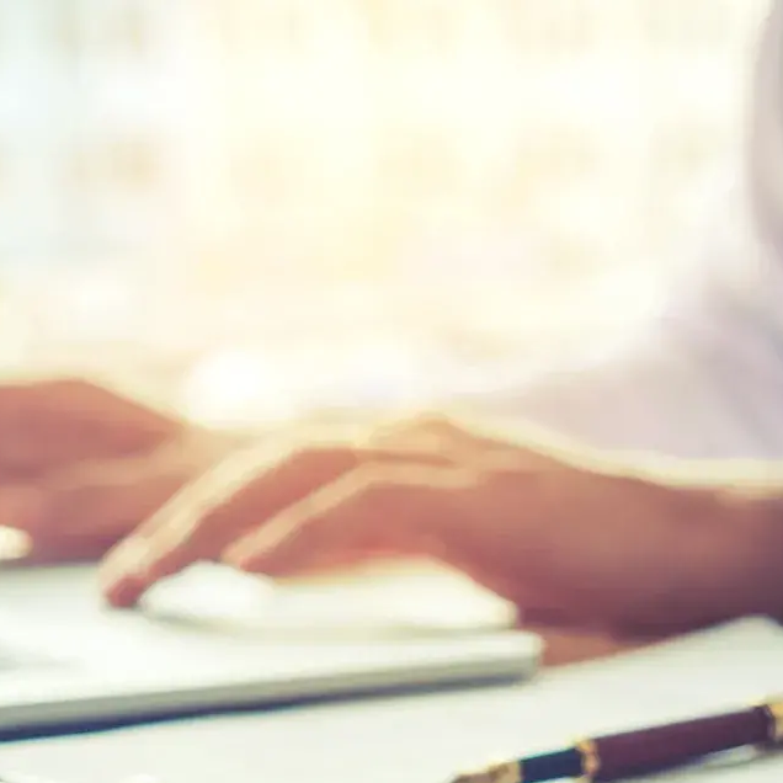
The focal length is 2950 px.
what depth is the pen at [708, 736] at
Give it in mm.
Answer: 682 mm
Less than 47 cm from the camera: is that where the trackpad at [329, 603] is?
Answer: No
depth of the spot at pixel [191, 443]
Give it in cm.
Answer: 104.8 cm
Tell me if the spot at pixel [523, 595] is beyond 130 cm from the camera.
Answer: No
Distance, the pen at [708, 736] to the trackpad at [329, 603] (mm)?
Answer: 240 mm
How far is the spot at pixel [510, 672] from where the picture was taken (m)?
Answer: 0.797 m
